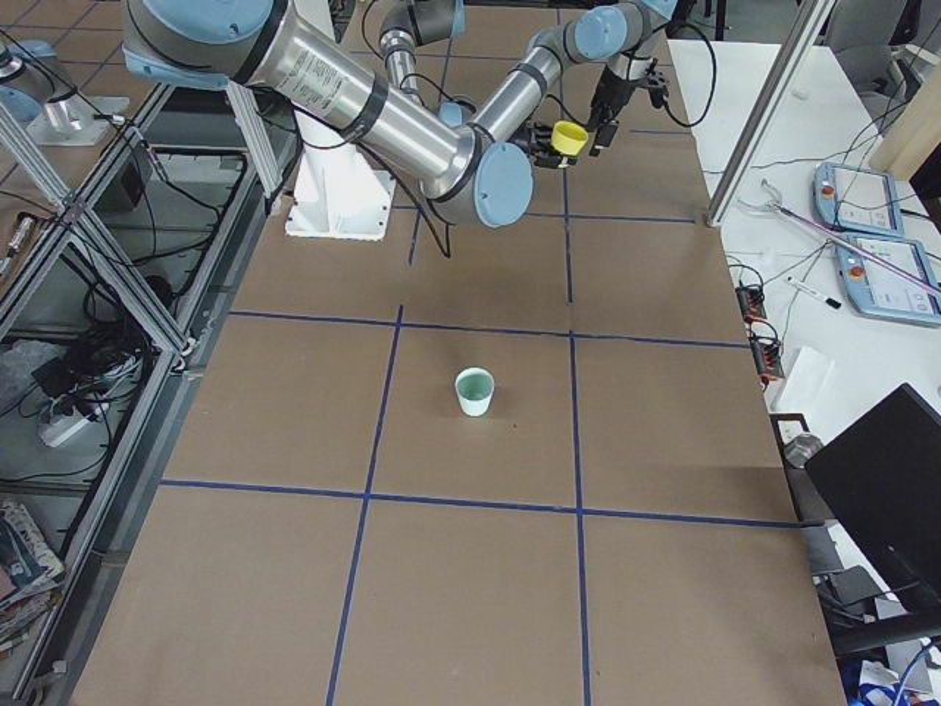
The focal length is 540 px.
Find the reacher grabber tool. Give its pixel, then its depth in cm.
(843, 240), 151.8 cm
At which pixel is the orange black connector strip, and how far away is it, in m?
(766, 353), 1.281 m
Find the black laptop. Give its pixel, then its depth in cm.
(879, 478), 82.8 cm
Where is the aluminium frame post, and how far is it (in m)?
(796, 53), 1.055 m
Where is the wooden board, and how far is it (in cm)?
(913, 136), 159.9 cm
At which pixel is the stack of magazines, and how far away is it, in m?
(30, 571), 1.518 m
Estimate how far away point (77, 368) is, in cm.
198.9
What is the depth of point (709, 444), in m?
1.082
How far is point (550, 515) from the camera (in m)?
1.002
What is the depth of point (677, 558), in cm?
95.8
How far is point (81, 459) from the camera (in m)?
1.825
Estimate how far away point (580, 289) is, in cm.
131.6
